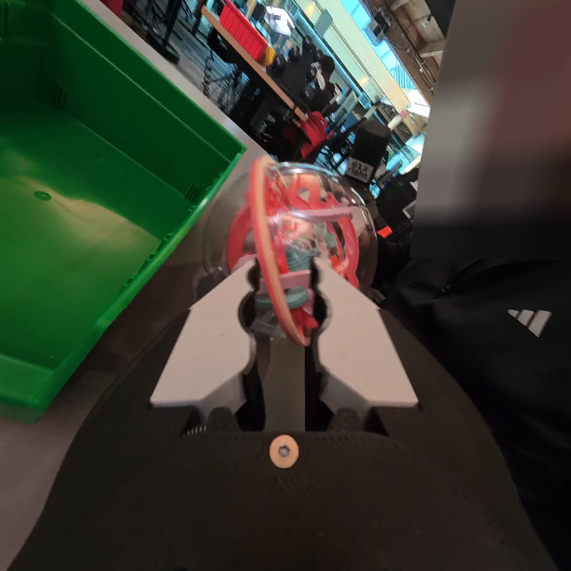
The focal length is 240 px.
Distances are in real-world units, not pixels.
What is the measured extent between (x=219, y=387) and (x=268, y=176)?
0.459ft

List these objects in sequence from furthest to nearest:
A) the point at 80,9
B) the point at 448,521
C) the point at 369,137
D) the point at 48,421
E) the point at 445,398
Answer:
the point at 369,137 > the point at 80,9 > the point at 48,421 > the point at 445,398 > the point at 448,521

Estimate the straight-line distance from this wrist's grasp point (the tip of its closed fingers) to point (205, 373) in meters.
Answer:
0.095

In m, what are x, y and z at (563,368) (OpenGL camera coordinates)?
(0.279, -0.083, -0.241)

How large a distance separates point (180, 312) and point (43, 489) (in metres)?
0.131

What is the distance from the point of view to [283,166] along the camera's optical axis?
18.1 cm

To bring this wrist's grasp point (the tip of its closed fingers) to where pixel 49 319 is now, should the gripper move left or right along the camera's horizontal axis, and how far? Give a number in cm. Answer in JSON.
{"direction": "left", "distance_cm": 15.3}

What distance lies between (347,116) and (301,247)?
5.645 m

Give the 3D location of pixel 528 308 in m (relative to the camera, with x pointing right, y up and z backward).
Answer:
(0.288, -0.028, -0.284)

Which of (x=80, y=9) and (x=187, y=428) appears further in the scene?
(x=80, y=9)

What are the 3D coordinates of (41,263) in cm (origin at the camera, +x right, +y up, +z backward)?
(-17.3, 1.6, -17.0)

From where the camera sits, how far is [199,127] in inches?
10.90

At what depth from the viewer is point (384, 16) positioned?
4958mm

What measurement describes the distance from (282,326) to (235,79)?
3.646 metres

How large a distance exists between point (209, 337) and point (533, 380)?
34.3 cm

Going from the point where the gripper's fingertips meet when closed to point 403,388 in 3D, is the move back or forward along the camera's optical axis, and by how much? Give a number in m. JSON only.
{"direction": "back", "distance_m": 0.086}

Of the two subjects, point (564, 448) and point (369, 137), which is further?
point (369, 137)

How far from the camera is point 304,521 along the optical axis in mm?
41

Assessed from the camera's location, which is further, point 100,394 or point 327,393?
point 100,394

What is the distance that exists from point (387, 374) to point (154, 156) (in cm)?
34.8

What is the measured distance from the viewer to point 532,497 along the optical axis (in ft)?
0.787

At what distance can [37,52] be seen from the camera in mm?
228

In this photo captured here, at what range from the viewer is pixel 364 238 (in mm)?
187

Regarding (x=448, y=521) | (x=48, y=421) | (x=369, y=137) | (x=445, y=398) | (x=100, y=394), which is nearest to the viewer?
(x=448, y=521)

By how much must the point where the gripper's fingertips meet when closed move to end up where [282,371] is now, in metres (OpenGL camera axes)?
(-0.004, -0.109, -0.110)

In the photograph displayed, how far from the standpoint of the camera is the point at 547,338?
258 mm

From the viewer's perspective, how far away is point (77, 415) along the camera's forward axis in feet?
0.458
